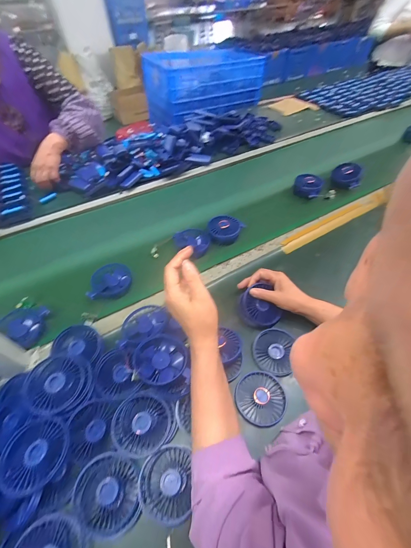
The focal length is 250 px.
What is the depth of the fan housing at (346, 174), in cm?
83.5
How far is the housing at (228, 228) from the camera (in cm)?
69.0
